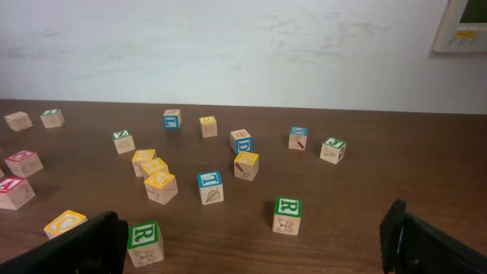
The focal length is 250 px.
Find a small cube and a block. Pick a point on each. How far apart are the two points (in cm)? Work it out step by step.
Small cube: at (24, 164), depth ≈ 38.4 cm
Block: at (286, 223), depth ≈ 28.5 cm
Difference in the image plane ≈ 39.6 cm
Depth difference = 38.4 - 28.5 = 9.9 cm
Distance = √(difference in the image plane² + depth difference²) = √(39.6² + 9.9²) = 40.8 cm
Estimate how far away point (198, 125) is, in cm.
53.7
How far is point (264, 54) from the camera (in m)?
0.562
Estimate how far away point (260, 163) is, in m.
0.417
